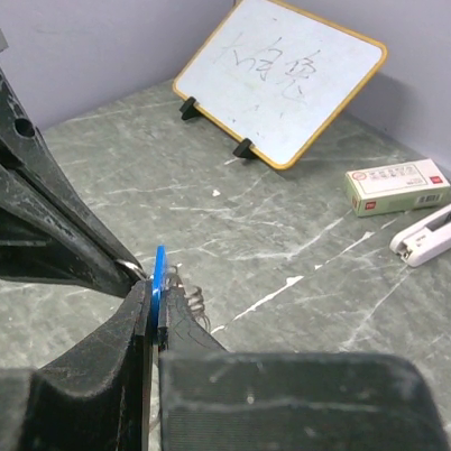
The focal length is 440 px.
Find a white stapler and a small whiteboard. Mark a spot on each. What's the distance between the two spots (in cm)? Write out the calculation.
White stapler: pixel (440, 231), depth ≈ 50.3 cm
Small whiteboard: pixel (277, 71), depth ≈ 66.0 cm
Difference across the image ≈ 28.7 cm
Depth difference = 66.0 - 50.3 = 15.7 cm
Distance = sqrt(difference across the image^2 + depth difference^2) = sqrt(28.7^2 + 15.7^2) = 32.7 cm
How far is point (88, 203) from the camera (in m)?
0.637
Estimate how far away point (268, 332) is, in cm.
47.2
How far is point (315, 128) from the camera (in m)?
0.594
